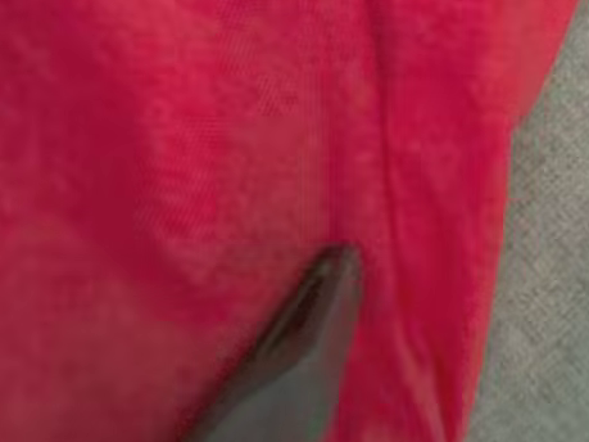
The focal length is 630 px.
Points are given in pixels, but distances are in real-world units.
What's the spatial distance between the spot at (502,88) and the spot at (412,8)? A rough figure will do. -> ~0.02 m
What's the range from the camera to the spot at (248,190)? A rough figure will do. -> ~0.11 m
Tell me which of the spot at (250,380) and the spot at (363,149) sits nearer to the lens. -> the spot at (250,380)
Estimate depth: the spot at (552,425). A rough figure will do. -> ~0.11 m
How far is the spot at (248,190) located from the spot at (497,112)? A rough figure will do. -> ~0.04 m
